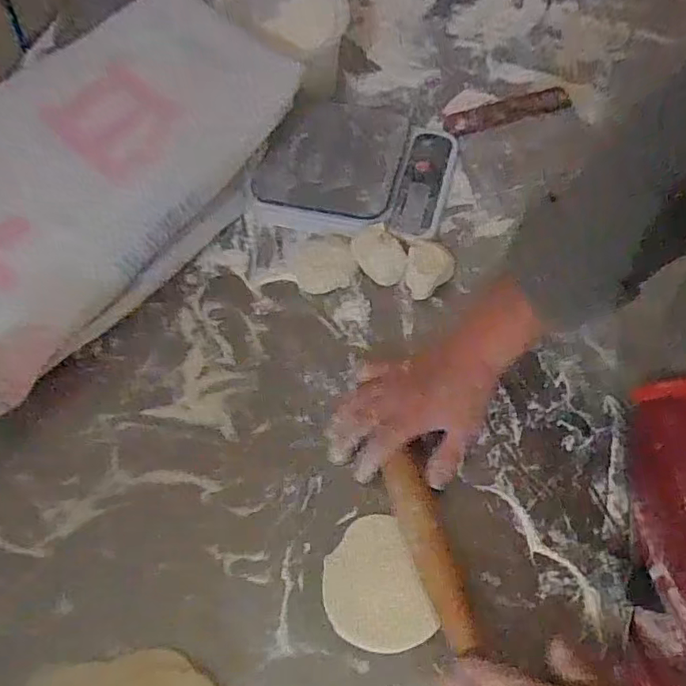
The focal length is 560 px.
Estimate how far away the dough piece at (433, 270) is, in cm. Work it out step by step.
Endpoints: (420, 239), (420, 301)
Actual size ≈ 6.0 cm
Size in the image = 301 - 239 = 62 px
Distance = focal length × actual size / size in the image = 560 × 6.0 / 62 = 54.2 cm
